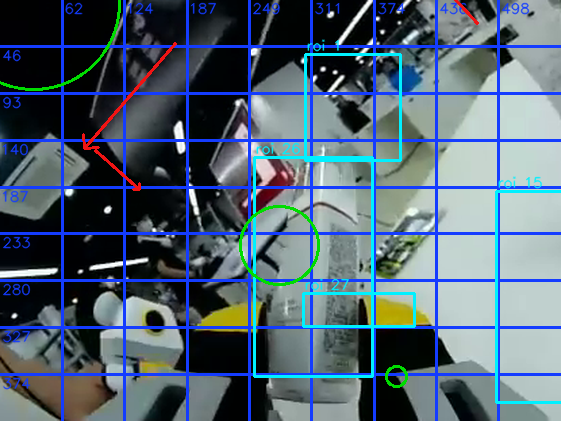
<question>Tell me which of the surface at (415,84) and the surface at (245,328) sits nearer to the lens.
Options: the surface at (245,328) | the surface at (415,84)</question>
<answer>the surface at (245,328)</answer>
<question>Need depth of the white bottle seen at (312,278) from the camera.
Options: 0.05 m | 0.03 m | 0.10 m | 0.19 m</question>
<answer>0.10 m</answer>
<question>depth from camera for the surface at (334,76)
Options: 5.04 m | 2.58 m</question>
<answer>5.04 m</answer>
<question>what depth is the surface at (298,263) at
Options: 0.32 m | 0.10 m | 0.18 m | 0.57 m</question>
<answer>0.10 m</answer>
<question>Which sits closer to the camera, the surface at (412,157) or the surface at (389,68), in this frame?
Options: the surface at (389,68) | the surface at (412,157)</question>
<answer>the surface at (412,157)</answer>
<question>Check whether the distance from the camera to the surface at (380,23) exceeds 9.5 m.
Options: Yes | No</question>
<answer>No</answer>
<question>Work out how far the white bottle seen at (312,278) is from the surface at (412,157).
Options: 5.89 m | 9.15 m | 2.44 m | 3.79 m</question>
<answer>3.79 m</answer>
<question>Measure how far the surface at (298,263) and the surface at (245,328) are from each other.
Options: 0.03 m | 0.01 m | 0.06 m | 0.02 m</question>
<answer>0.03 m</answer>
